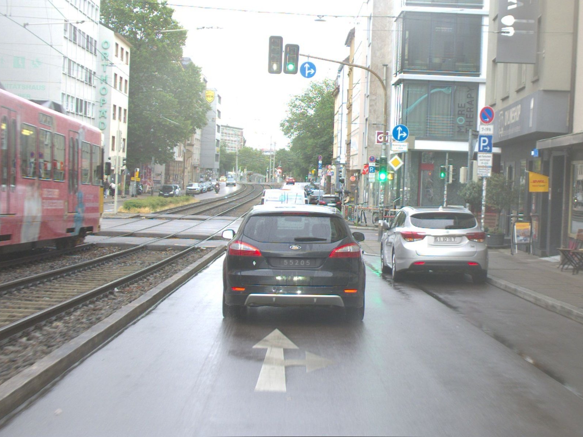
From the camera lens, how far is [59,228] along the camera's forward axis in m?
28.4

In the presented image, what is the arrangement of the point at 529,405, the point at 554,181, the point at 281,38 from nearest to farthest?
the point at 529,405 → the point at 554,181 → the point at 281,38

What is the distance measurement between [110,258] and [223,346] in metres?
19.9

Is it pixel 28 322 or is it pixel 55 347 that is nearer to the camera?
pixel 55 347

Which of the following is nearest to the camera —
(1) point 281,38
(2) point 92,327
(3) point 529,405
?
(3) point 529,405

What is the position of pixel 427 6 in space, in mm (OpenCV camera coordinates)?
(6639, -10307, 60978)

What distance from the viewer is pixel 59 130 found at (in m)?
28.1

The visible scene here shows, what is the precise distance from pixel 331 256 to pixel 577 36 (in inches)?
677

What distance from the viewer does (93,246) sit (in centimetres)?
3592

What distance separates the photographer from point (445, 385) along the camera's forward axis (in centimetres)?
1088

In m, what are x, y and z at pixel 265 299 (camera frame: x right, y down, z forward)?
(-0.31, 0.95, 14.68)

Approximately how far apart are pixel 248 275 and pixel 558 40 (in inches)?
687

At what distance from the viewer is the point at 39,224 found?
26173mm

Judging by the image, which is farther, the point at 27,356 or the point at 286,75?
the point at 286,75

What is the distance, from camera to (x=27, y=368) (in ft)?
34.8

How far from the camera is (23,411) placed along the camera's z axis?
8.82m

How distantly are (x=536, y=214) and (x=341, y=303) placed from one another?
2393 cm

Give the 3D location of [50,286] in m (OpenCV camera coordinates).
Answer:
(-4.23, 1.19, 22.01)

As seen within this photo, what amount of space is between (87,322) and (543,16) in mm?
18051

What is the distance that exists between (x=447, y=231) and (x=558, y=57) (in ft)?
27.8

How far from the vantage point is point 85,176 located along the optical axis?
3122 centimetres

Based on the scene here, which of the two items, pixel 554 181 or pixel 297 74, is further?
pixel 297 74

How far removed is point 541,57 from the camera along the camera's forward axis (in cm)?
3004
